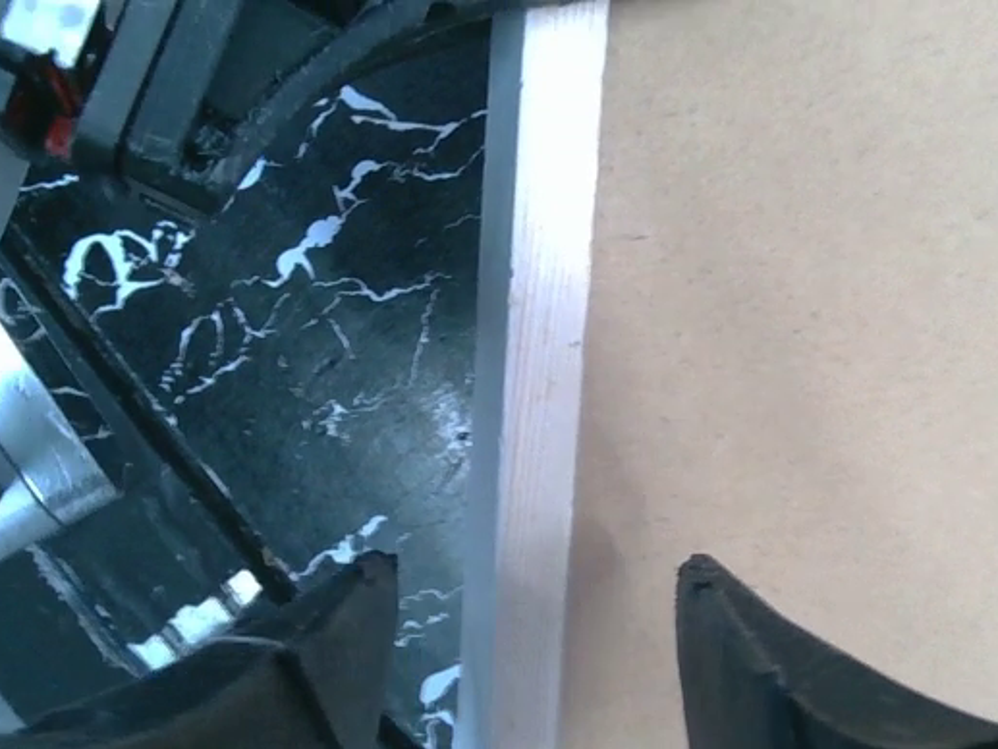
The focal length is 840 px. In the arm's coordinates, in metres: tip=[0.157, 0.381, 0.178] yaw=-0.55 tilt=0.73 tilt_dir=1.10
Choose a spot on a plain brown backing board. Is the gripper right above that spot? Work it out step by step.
Plain brown backing board: at (991, 332)
Where the gripper would land: (531, 570)
Gap right in the image ≈ 0.102 m
Gap up in the image ≈ 0.042 m
Image right, in the arm's axes = (cos(yaw), sin(yaw)) = (cos(-0.55), sin(-0.55)) = (0.853, -0.523)
Image up, in the arm's axes = (-sin(yaw), cos(yaw)) = (0.523, 0.853)
Move = gap right * image right + gap up * image up = 0.102 * (0.853, -0.523) + 0.042 * (0.523, 0.853) = (0.109, -0.018) m
New position = tip + move = (0.157, 0.381) + (0.109, -0.018) = (0.266, 0.363) m
Length of the move = sqrt(0.109^2 + (-0.018)^2) = 0.110 m
Lined up (within 0.02 m)? 0.110 >= 0.02, so no
